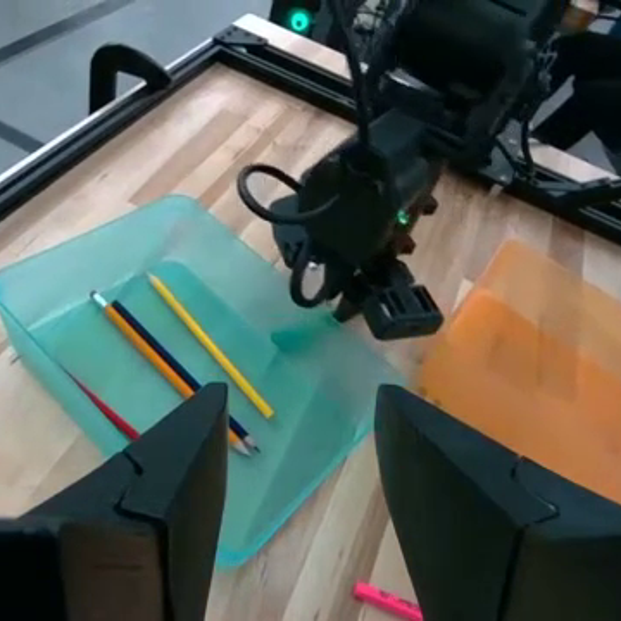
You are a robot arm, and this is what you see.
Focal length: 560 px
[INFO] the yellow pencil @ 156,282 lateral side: left
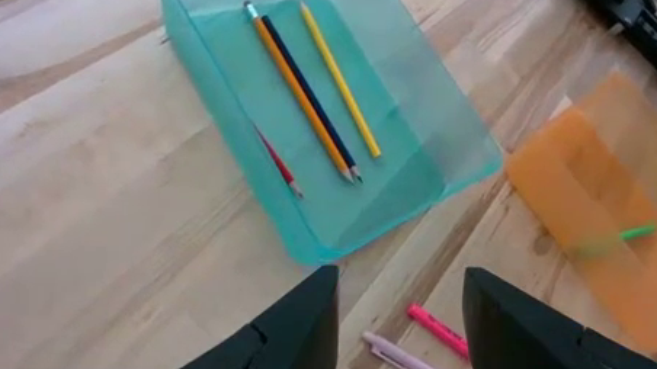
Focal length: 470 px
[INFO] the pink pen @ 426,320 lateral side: right
